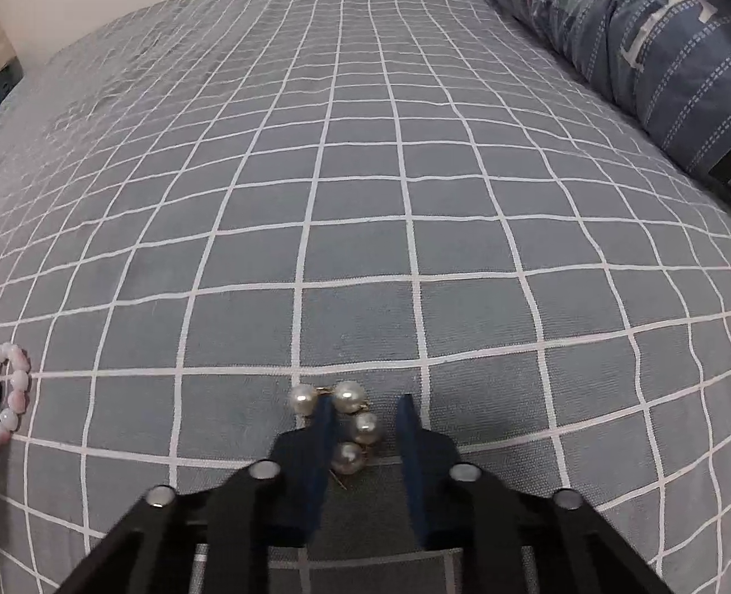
the spot at pixel <362, 565> distance from lens: 8.9 cm.
the spot at pixel <231, 402> distance from lens: 11.7 cm.
the spot at pixel <543, 448> distance from lens: 10.7 cm.
the spot at pixel <342, 88> distance from lens: 26.4 cm.
the spot at pixel <656, 302> distance from lens: 13.2 cm.
the spot at pixel <484, 357> distance from lens: 12.6 cm.
the spot at pixel <312, 238> distance to camera: 15.9 cm.
